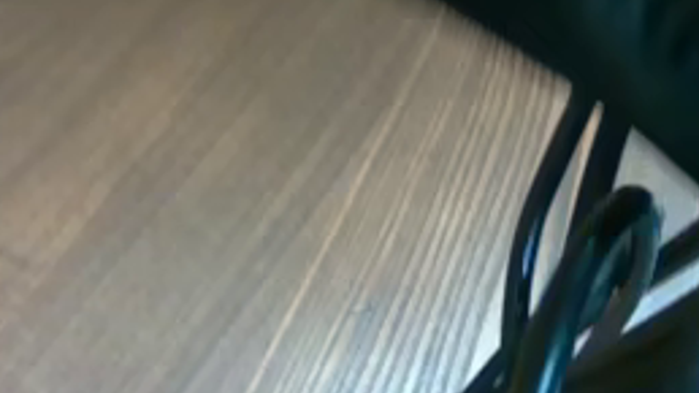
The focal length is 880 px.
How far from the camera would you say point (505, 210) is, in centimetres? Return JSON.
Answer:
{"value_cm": 58}
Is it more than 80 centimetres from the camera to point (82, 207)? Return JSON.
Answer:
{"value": false}
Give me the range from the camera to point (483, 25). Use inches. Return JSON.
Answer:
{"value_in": 3}
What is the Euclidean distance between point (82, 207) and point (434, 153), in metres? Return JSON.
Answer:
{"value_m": 0.22}
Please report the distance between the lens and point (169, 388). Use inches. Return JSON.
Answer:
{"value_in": 18}
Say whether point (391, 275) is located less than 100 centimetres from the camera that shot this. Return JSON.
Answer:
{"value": true}
